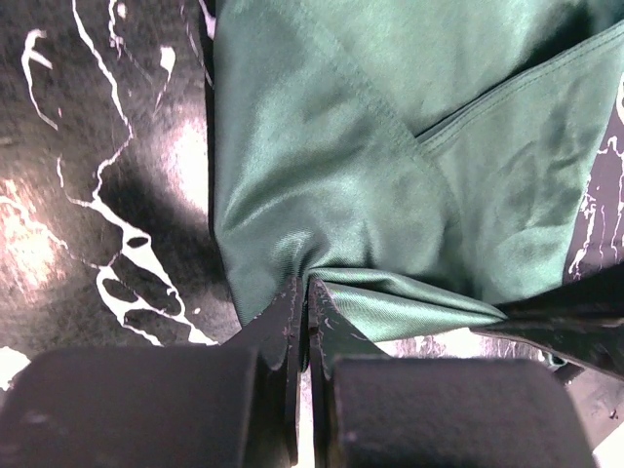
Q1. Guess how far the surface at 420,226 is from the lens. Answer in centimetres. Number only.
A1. 19.3

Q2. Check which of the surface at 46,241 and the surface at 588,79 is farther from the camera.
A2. surface at 588,79

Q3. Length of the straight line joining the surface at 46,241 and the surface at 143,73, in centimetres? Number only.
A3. 6.6

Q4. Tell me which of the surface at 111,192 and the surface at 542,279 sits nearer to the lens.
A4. surface at 111,192

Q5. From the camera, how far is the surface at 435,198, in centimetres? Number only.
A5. 19.6

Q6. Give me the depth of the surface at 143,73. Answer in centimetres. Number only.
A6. 12.8

